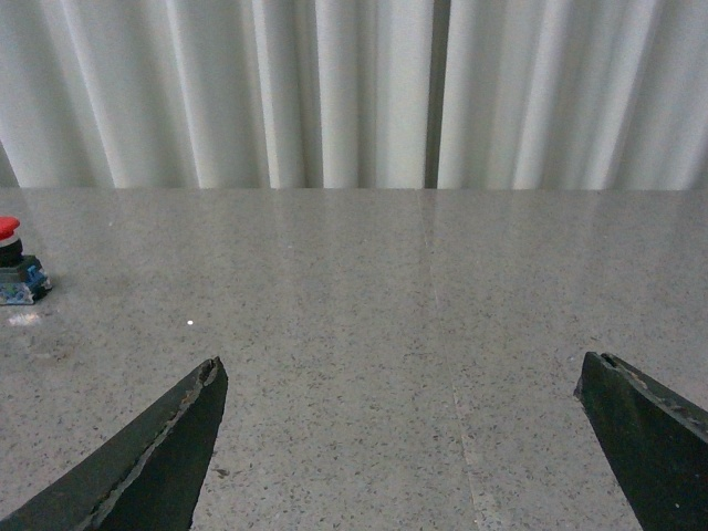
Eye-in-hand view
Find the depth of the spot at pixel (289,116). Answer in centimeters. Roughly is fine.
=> 65 cm
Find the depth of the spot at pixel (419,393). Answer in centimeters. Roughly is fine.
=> 31 cm
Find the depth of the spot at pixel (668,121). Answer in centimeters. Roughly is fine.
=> 64 cm
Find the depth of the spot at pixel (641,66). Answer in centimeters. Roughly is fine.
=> 59 cm
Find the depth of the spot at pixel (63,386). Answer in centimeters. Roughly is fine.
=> 32 cm
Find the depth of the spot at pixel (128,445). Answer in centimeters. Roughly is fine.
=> 7 cm
